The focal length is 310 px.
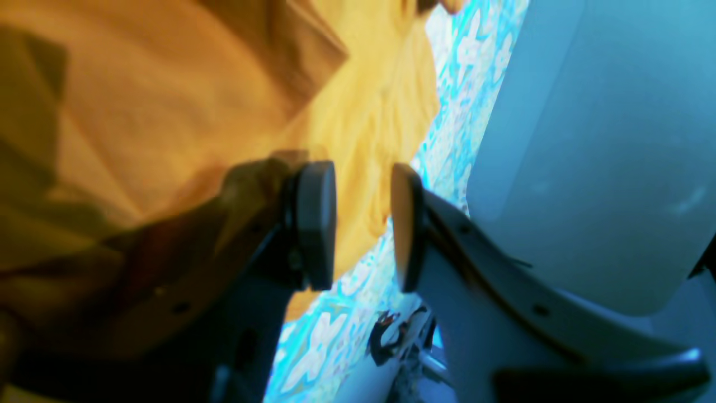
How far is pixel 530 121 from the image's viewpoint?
0.624 metres

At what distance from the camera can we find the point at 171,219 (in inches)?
3.89

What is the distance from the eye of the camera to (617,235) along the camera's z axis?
0.616 m

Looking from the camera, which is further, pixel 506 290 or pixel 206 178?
pixel 206 178

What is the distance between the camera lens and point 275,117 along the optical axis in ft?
0.400

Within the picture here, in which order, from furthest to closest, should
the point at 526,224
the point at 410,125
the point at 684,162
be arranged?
the point at 526,224, the point at 684,162, the point at 410,125

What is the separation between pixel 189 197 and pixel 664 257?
2.715 ft

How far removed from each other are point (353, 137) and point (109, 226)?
4.70 inches

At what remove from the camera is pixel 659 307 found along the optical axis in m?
0.624

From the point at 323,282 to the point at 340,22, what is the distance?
0.108 metres

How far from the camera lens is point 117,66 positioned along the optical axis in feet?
0.236

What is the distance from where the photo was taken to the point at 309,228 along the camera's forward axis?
9.0 cm

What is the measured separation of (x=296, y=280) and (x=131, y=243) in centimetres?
5.0

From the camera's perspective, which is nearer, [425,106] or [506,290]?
[506,290]

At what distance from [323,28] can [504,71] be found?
1.992ft

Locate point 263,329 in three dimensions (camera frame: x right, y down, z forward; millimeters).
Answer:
(-25, 34, 82)

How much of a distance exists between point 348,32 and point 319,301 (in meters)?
0.187

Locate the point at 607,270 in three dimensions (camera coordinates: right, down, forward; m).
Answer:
(0.532, 0.144, 0.646)

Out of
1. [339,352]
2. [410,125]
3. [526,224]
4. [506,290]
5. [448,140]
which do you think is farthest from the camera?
[526,224]

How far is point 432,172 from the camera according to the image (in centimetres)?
41.7

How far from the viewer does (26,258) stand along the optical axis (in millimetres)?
71

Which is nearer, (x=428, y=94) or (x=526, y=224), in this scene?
(x=428, y=94)

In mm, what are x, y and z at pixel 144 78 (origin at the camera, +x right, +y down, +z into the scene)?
(-54, -32, 77)
